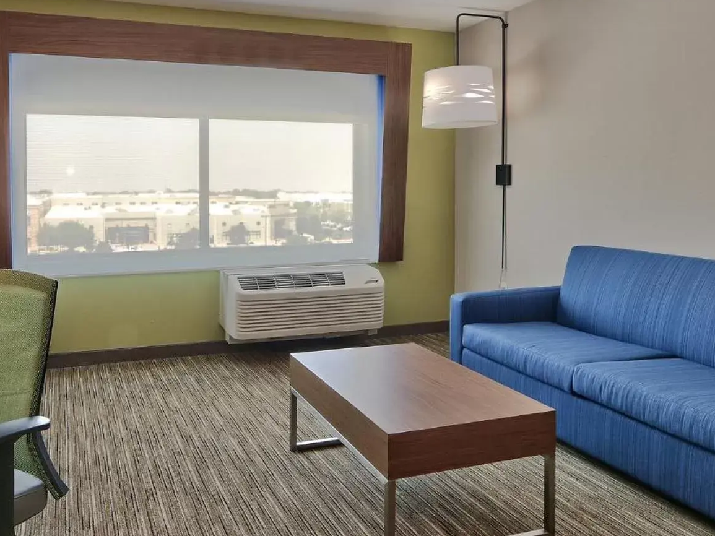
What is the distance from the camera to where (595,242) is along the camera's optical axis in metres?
4.34

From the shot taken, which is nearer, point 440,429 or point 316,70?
point 440,429

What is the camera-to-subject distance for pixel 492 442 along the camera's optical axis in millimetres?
2300

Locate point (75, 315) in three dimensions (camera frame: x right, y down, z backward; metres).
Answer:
(-1.89, 0.32, -4.43)

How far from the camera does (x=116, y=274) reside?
14.9ft

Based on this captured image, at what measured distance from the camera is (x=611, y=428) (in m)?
2.86

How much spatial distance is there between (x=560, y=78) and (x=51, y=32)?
3.23 metres

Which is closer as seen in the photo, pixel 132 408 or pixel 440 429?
pixel 440 429

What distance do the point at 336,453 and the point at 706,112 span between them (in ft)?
8.18

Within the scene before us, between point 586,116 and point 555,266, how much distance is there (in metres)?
0.98

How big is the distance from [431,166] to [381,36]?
1.06m

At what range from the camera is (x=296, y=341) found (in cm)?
513

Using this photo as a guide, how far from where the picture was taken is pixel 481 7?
4918 millimetres

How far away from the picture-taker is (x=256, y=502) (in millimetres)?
2577

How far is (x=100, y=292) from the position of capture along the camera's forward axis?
14.8ft

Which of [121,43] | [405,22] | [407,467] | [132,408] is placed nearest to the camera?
[407,467]

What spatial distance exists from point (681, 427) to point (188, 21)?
380 centimetres

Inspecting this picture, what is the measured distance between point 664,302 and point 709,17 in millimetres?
1435

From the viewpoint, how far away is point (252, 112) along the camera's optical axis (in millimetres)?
4907

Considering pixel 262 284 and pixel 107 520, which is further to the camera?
pixel 262 284

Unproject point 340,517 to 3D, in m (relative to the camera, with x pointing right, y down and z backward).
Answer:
(-0.07, 0.91, -2.49)

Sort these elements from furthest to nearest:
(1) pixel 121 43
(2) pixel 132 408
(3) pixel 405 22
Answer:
(3) pixel 405 22
(1) pixel 121 43
(2) pixel 132 408

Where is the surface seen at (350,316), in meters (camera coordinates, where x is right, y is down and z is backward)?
(-0.07, 0.35, -4.98)
